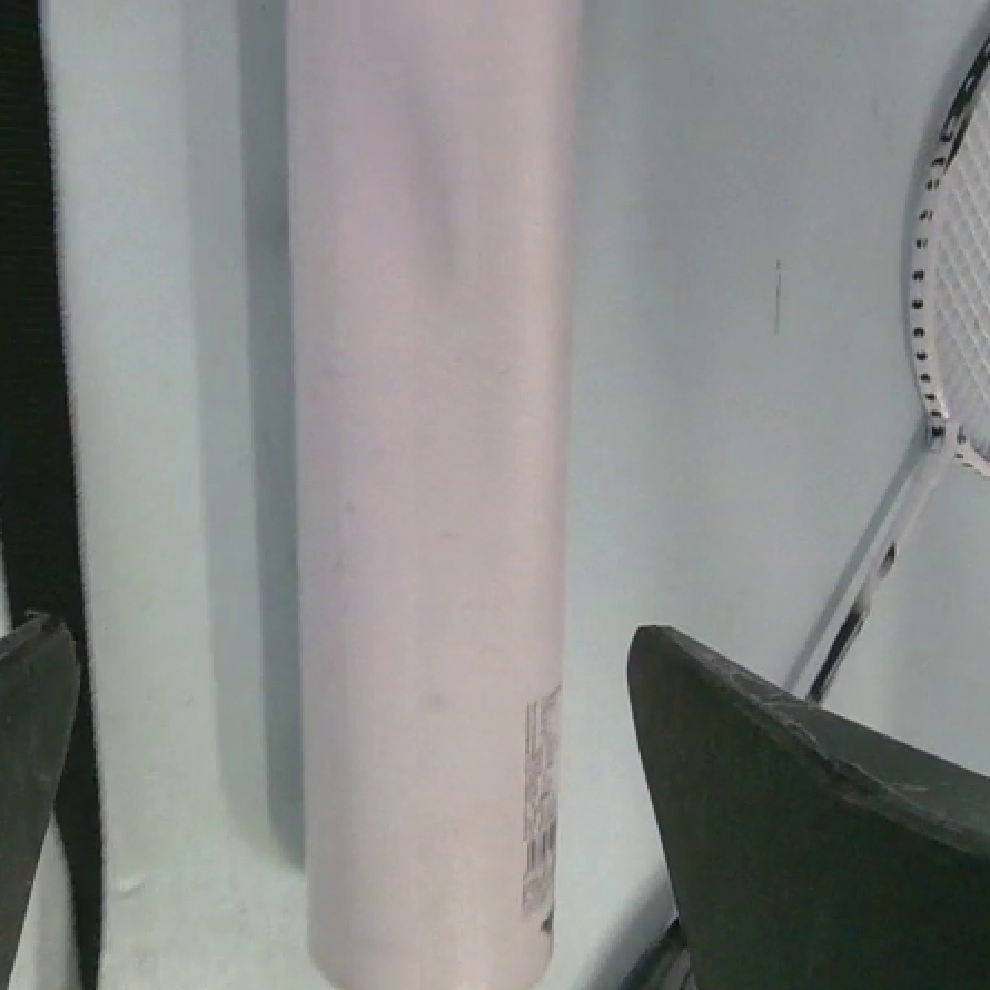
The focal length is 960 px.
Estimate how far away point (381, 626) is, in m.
0.213
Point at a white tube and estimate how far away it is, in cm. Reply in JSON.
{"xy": [428, 83], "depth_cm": 18.7}
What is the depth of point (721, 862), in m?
0.111
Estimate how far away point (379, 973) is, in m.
0.229
